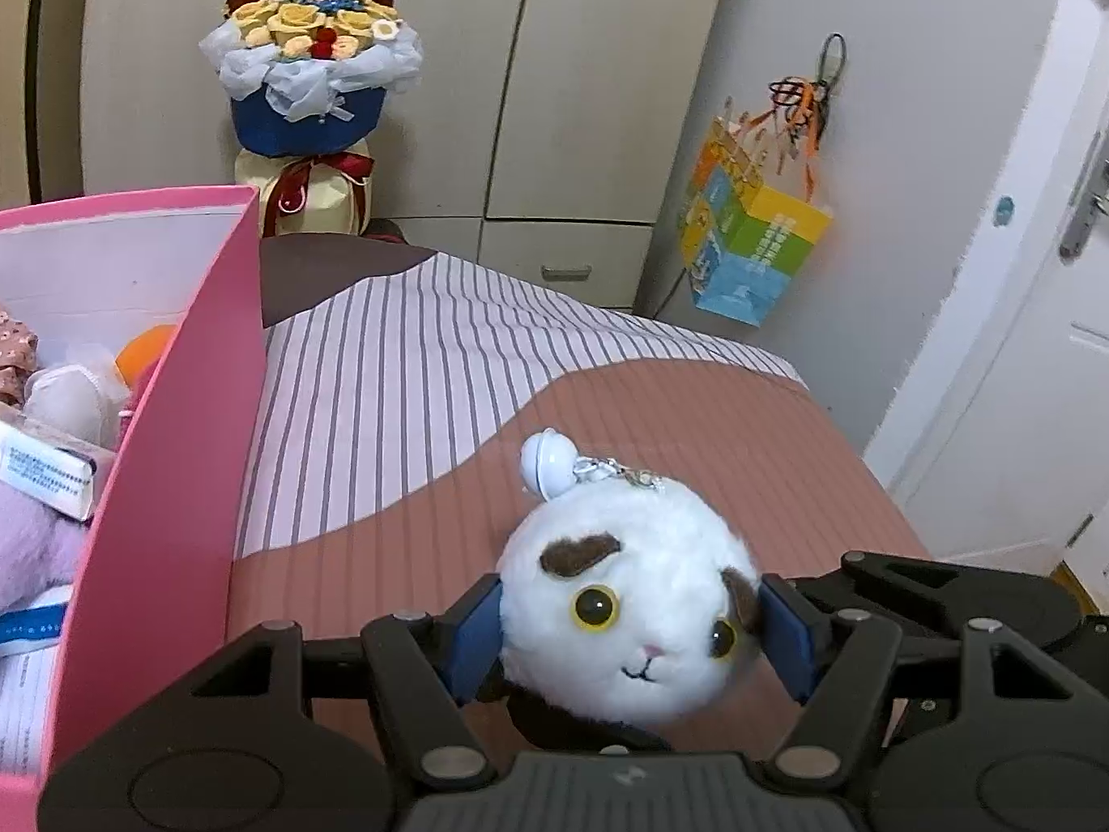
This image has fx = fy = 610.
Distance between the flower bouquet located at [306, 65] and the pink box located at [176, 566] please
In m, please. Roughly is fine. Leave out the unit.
0.58

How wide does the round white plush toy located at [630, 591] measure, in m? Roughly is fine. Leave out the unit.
0.06

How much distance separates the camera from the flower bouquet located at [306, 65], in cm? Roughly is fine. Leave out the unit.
47

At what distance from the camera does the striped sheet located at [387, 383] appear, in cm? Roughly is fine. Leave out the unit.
32

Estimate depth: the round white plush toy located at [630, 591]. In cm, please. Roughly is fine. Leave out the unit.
14

